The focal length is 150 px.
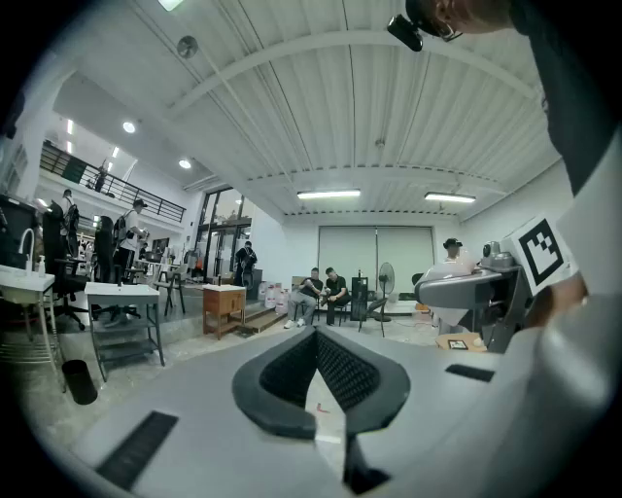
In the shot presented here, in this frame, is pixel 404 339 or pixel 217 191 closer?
pixel 404 339

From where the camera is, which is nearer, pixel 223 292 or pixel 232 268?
pixel 223 292

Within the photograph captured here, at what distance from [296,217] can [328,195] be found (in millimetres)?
2053

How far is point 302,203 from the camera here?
339.3 cm

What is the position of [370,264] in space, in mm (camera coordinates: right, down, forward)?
(1623, 386, 3941)

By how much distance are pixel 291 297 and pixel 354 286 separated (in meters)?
1.478

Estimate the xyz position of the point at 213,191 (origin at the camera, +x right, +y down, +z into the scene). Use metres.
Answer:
(-4.960, -2.959, 6.209)

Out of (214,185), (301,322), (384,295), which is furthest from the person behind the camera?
(214,185)

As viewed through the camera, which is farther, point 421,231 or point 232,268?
point 232,268

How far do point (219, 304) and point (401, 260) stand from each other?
4.313 meters

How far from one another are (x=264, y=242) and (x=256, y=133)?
3.377 m

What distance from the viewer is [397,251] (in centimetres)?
381.5

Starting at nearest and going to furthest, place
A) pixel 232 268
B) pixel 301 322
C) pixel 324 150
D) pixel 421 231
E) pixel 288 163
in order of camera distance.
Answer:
pixel 324 150, pixel 288 163, pixel 301 322, pixel 421 231, pixel 232 268

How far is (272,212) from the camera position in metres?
3.877

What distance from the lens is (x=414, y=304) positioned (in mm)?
3355

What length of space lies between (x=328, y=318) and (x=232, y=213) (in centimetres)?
549.4

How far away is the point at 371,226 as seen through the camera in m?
4.087

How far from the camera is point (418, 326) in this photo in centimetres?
251.6

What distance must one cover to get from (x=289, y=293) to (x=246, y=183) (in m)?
2.735

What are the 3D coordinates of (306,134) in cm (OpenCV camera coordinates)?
(-8.3, -153.7, 165.0)

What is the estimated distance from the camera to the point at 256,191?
298.4cm

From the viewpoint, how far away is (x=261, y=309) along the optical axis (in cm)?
305.6

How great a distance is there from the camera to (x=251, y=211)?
5369 millimetres
